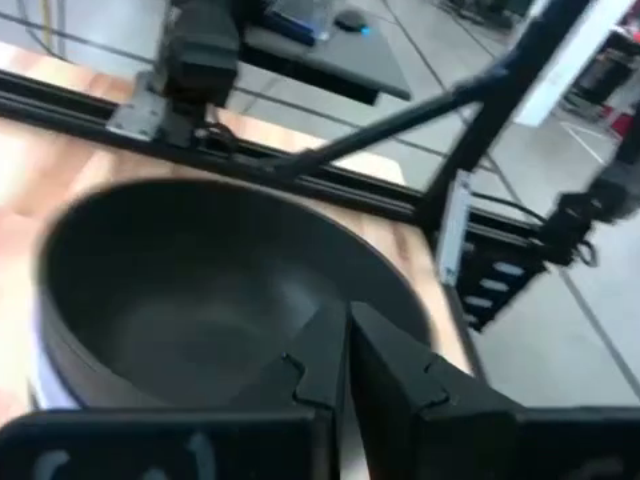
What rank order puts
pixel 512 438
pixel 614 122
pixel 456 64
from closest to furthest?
pixel 512 438 < pixel 456 64 < pixel 614 122

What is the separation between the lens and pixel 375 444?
7.8 cm

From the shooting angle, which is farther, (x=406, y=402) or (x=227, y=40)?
(x=227, y=40)

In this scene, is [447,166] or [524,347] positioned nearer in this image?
[447,166]

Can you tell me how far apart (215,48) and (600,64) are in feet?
16.03

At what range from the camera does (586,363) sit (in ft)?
5.93

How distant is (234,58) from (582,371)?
188.0 centimetres

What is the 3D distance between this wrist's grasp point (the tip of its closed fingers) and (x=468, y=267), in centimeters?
61.6

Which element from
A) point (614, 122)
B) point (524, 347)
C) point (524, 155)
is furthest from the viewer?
point (614, 122)

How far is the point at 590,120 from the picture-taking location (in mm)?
4472

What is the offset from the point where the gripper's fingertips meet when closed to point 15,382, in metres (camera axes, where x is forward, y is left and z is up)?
(0.188, 0.224, -0.081)

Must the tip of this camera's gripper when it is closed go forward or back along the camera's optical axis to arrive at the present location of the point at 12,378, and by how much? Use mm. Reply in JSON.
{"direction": "forward", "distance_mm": 189}

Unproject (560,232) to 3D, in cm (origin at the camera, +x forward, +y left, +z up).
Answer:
(67.5, -37.1, 1.1)

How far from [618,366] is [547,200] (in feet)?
3.93

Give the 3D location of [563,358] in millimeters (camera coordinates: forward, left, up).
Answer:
(1783, -996, -484)

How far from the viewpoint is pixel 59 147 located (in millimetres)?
491

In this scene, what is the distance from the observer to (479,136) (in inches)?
22.02

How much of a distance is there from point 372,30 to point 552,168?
265.8 centimetres

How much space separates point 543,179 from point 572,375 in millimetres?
1693

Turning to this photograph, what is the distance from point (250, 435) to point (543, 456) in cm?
2.4

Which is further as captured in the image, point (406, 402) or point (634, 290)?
point (634, 290)

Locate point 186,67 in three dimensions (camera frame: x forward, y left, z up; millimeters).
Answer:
(456, 143, 184)

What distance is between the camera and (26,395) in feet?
0.96

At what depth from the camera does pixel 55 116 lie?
0.50 metres

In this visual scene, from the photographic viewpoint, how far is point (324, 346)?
0.255ft

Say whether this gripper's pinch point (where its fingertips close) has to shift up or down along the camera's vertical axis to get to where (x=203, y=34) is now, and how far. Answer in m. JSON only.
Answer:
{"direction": "up", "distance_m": 0.243}

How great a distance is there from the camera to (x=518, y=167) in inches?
118.88
